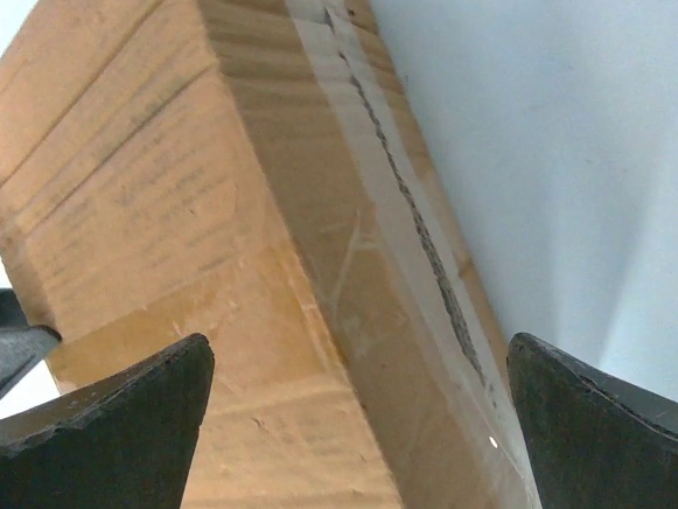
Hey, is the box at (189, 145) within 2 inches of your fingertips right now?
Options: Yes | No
No
